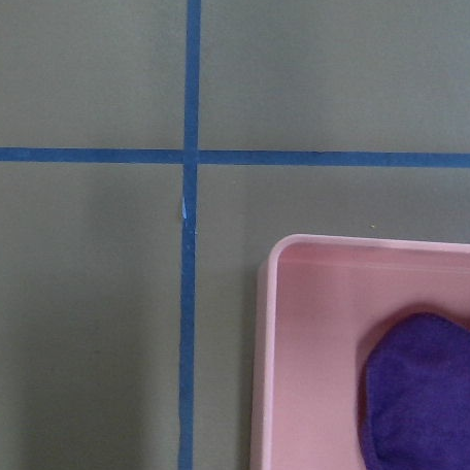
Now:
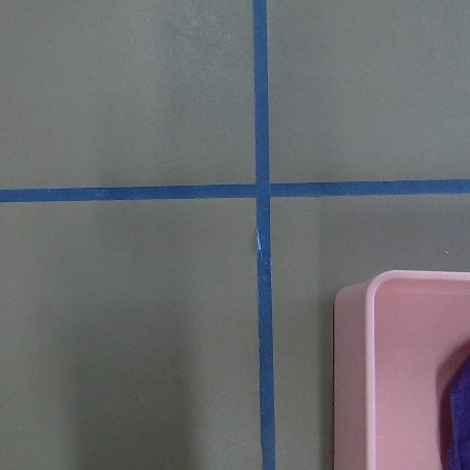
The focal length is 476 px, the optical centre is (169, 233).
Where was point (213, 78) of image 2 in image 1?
[144, 38]
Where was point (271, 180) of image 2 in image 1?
[199, 147]
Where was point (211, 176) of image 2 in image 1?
[138, 141]
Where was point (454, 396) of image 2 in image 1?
[370, 369]
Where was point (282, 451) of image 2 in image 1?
[199, 424]
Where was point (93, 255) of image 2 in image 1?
[11, 219]
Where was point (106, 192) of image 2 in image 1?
[28, 153]
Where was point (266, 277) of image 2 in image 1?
[190, 247]
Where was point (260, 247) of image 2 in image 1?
[185, 215]
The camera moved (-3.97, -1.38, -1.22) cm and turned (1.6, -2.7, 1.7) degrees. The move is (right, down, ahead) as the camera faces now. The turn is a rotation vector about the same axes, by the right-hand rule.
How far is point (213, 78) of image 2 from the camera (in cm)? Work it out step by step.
Match in image 1: (144, 38)
Lens distortion: small
Without the rotation = (144, 38) rotated by (-1.6, 2.7, -1.7) degrees = (161, 54)
Parallax in x = 161 - 213 = -52 px
Pixels from centre = 161 - 169 = -8 px
Depth = (focal length · move right - pixels from centre · move ahead) / parallax = (476 · (-3.97) - (-8) · (-1.22)) / (-52) = (-1889.72 - 9.76) / (-52) = -1899.48 / (-52) = 36.5 cm
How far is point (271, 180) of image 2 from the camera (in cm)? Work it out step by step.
Match in image 1: (199, 147)
Lens distortion: small
Without the rotation = (199, 147) rotated by (-1.6, 2.7, -1.7) degrees = (219, 159)
Parallax in x = 219 - 271 = -52 px
Pixels from centre = 219 - 169 = 50 px
Depth = (focal length · move right - pixels from centre · move ahead) / parallax = (476 · (-3.97) - 50 · (-1.22)) / (-52) = (-1889.72 - (-61)) / (-52) = -1828.72 / (-52) = 35.2 cm
